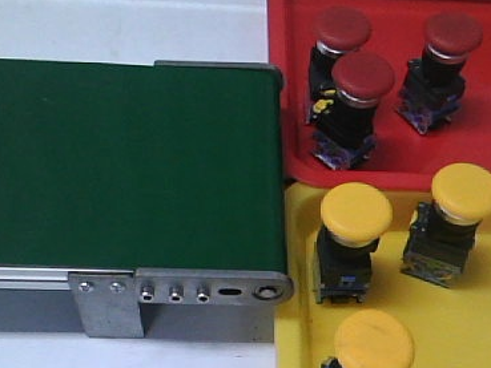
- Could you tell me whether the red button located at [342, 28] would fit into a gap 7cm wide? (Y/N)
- Y
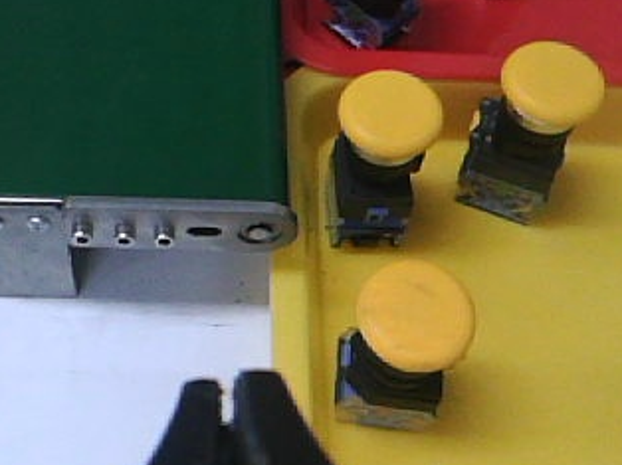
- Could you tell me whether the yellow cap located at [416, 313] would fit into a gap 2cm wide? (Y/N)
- N
